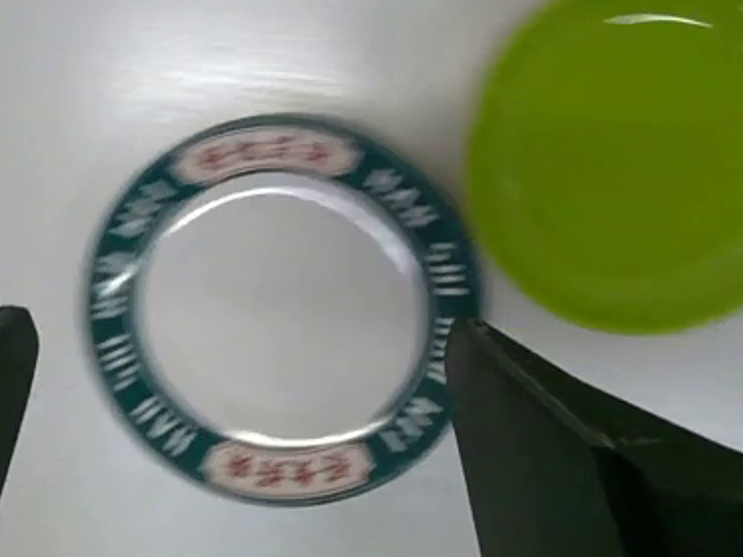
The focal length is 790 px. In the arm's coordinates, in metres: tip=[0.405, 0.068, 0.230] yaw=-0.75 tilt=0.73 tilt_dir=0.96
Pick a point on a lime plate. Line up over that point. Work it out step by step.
Lime plate: at (659, 147)
Where the gripper would land: (314, 204)
Gap right in the picture ≈ 0.144 m
Gap up in the picture ≈ 0.027 m
Picture right, in the arm's axes = (cos(yaw), sin(yaw)) = (cos(-0.75), sin(-0.75)) = (0.732, -0.682)
Picture up, in the arm's axes = (-sin(yaw), cos(yaw)) = (0.682, 0.732)
Move = gap right * picture right + gap up * picture up = 0.144 * (0.732, -0.682) + 0.027 * (0.682, 0.732) = (0.124, -0.078) m
Target = tip + move = (0.405, 0.068) + (0.124, -0.078) = (0.529, -0.010) m
Distance to move = sqrt(0.124^2 + (-0.078)^2) = 0.146 m
Lined up before moving (within 0.02 m)? 0.146 >= 0.02, so no
